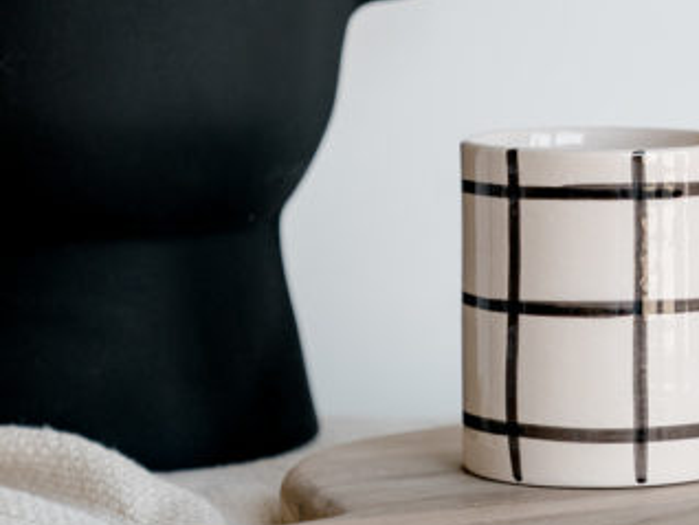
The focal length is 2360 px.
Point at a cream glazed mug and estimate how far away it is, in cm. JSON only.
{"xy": [603, 304], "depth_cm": 68.4}
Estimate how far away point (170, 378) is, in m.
0.814
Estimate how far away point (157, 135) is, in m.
0.775
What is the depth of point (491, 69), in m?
0.983
